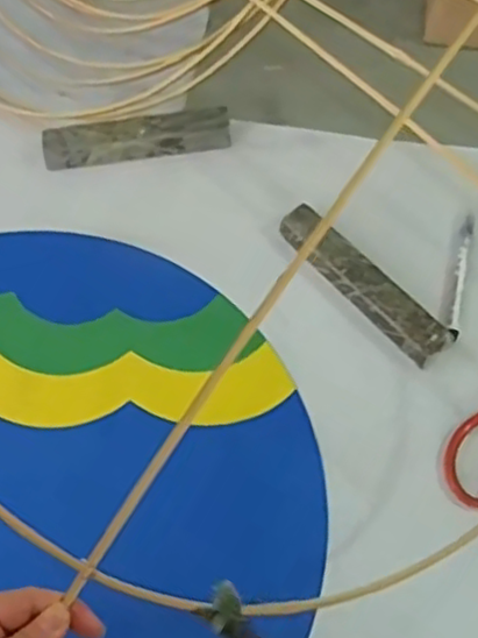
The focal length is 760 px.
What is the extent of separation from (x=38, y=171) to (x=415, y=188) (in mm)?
360

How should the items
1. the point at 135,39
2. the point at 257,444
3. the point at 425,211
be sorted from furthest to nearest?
the point at 135,39 → the point at 425,211 → the point at 257,444

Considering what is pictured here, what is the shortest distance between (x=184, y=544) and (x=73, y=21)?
1.892ft

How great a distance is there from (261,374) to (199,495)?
11.8 centimetres

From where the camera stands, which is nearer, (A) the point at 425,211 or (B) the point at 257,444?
(B) the point at 257,444

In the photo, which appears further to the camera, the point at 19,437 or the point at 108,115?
the point at 108,115

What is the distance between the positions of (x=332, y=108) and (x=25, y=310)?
36.8 centimetres

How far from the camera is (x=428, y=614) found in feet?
1.841

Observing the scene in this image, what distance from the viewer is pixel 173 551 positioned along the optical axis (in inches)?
22.27

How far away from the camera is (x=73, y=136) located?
0.722 m

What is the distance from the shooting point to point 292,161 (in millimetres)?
729

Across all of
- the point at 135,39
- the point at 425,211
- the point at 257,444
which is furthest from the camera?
the point at 135,39

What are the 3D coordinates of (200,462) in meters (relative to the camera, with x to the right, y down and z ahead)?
(-0.031, 0.115, 0.604)

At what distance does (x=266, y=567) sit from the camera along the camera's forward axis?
0.570 meters

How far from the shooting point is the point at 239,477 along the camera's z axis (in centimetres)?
60.3

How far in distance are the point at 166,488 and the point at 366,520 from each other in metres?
0.159

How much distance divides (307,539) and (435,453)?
12.7 cm

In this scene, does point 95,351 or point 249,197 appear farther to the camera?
point 249,197

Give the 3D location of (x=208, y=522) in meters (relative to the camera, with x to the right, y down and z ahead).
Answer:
(-0.024, 0.158, 0.582)

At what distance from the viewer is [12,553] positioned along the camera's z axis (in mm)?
625

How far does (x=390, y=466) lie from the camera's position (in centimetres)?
61.8

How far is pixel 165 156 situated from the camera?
2.457 ft

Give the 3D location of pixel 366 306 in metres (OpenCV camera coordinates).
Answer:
(0.109, -0.009, 0.668)
